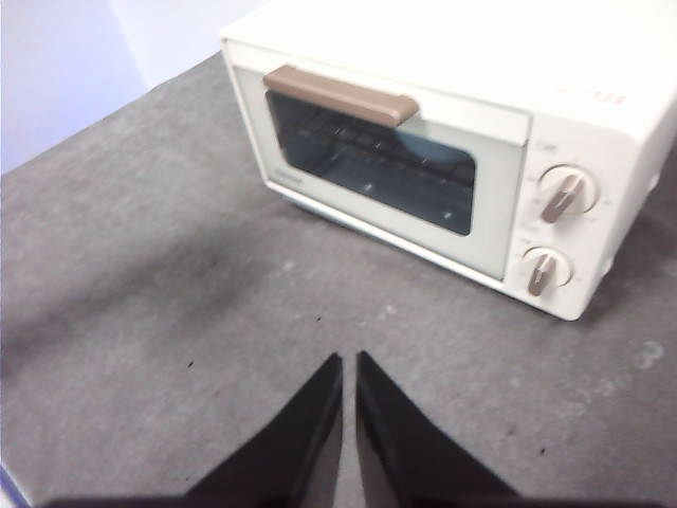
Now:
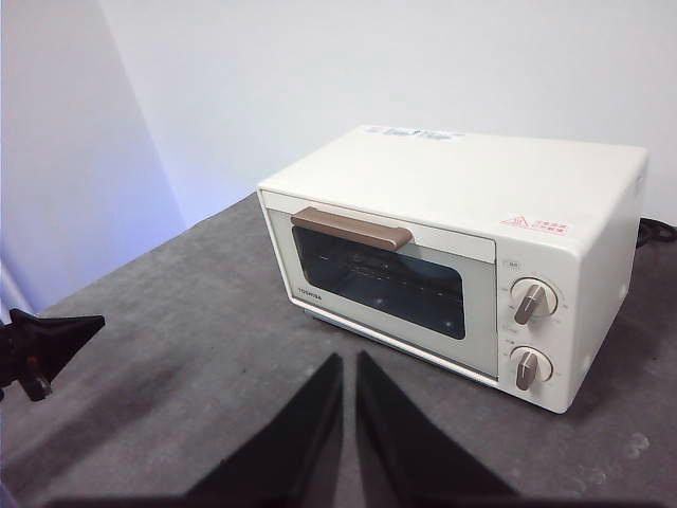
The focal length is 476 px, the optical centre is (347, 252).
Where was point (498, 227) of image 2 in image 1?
[537, 97]
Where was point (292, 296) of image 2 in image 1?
[267, 179]
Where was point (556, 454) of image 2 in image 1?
[561, 362]
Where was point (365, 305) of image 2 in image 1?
[352, 191]
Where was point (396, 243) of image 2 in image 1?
[397, 117]
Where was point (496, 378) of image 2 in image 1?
[501, 279]
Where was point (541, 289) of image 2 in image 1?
[580, 181]
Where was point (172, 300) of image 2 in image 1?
[129, 178]
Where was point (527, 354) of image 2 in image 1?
[545, 256]
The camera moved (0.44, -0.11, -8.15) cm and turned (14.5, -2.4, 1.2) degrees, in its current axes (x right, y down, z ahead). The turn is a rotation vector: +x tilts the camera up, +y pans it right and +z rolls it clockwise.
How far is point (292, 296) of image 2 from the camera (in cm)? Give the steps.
In image 1: (267, 179)
Lens distortion: small
Without the rotation = (267, 179) rotated by (-14.5, 2.4, -1.2) degrees = (288, 302)
Shift in y = 302 - 296 = 6 px, too small to triangulate
Depth ~ 63.4 cm
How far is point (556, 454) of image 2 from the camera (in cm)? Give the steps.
In image 1: (561, 362)
Lens distortion: small
Without the rotation = (561, 362) rotated by (-14.5, 2.4, -1.2) degrees = (612, 498)
Shift in x = 612 - 556 = 56 px
Pixels from centre = 612 - 347 = 265 px
Depth = (focal length * move right - pixels from centre * move ahead) / shift = (476 * 0.44 - 265 * (-8.15)) / 56 = (209.44 - (-2159.75)) / 56 = 2369.19 / 56 = 42.3 cm
